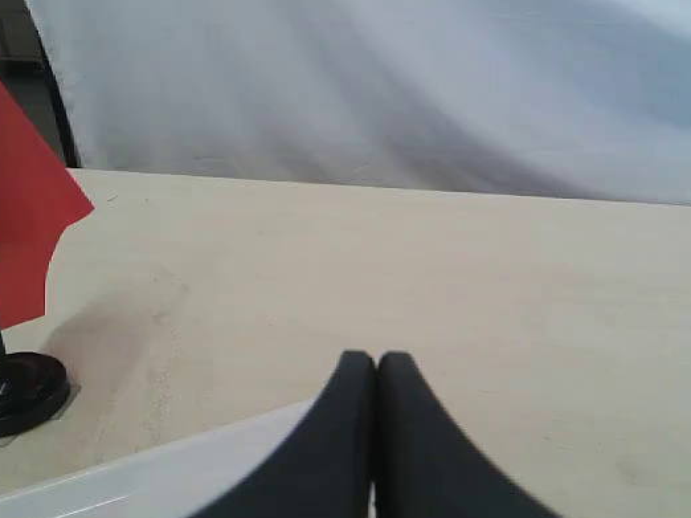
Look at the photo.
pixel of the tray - (111, 506)
